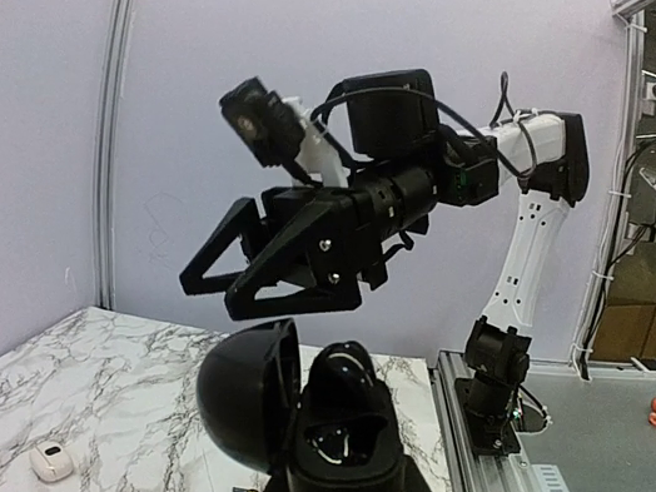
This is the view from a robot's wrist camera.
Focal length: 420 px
Along the depth axis, the point at [130, 168] lies beyond the point at [18, 217] by 0.221 m.
Depth-wise, of the point at [108, 339] and the point at [237, 392], the nearer is the point at [237, 392].
Looking at the point at [415, 366] and the point at [655, 298], the camera sits closer to the point at [415, 366].
The scene depth at the point at [401, 55] is 0.689 m.
In the real scene, the point at [401, 55] and the point at [130, 168] are separated by 0.577 m, point to point.
The estimated distance from the point at [655, 298] to the point at [108, 339] is 2.993 m.
